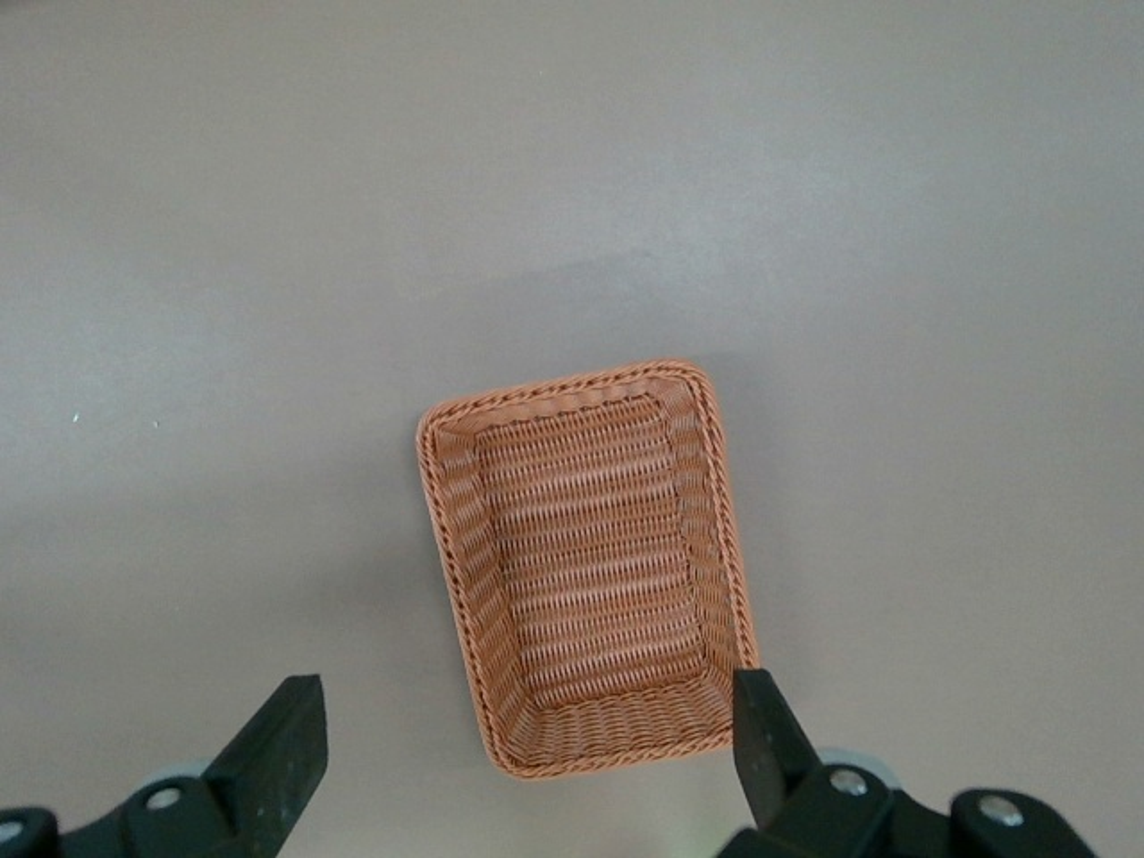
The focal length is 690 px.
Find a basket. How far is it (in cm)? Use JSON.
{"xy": [578, 492], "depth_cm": 62.0}
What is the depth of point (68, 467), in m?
0.631
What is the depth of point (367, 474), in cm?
62.4
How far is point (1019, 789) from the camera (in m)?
0.653
